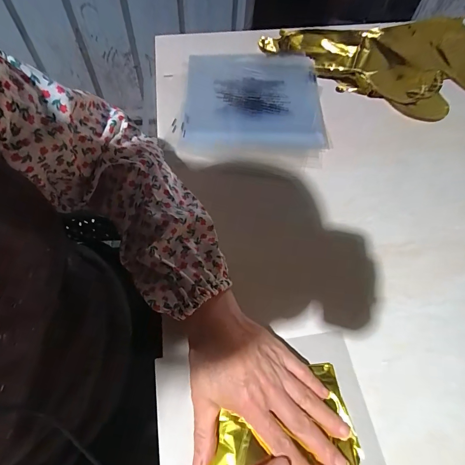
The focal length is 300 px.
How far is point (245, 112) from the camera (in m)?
0.47
